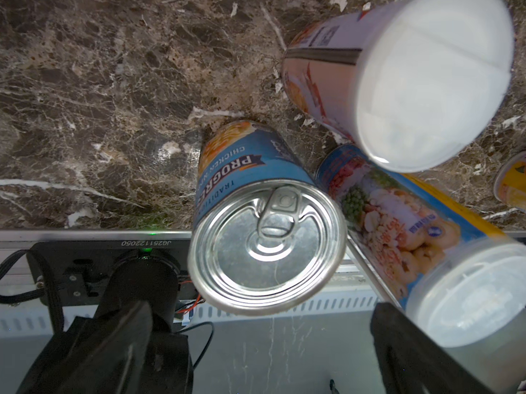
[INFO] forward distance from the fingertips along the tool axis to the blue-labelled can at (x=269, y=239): 3.8 centimeters
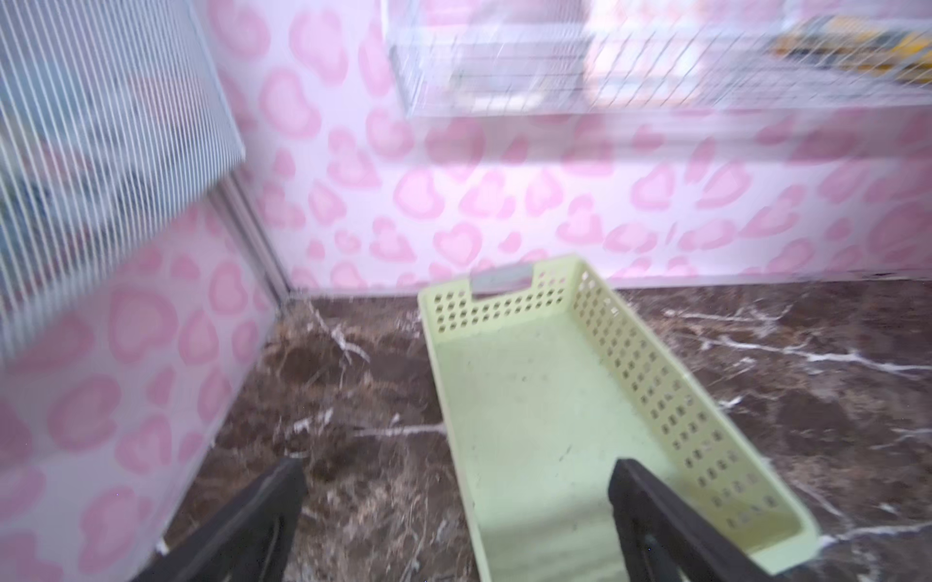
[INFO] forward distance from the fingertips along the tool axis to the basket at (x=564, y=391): 21.8 centimeters
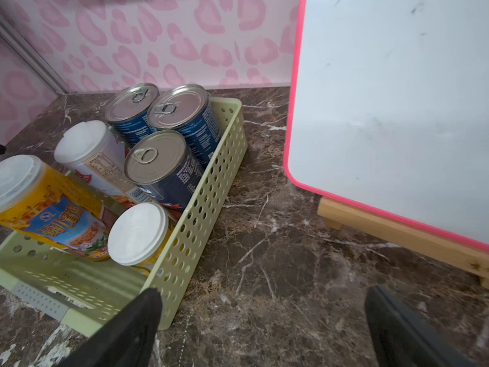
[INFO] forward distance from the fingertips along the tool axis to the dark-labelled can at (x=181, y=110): 23.0 centimeters
